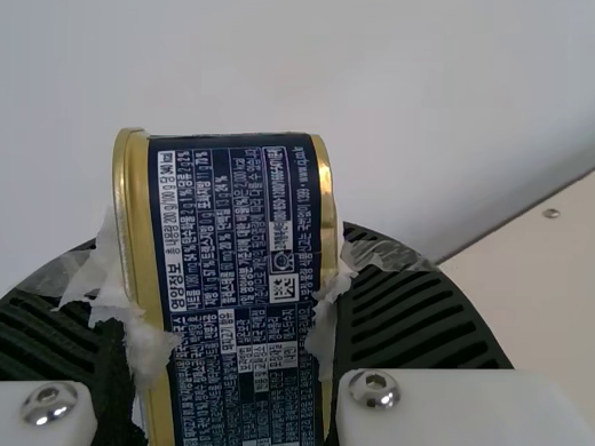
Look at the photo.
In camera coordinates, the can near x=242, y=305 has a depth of 10.0 centimeters.
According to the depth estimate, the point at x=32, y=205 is 29.7 centimeters from the camera.
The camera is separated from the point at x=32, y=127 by 28.0 centimeters.
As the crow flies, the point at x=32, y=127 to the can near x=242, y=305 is 25.3 centimeters.
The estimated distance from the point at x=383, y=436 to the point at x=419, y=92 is 38.7 centimeters.
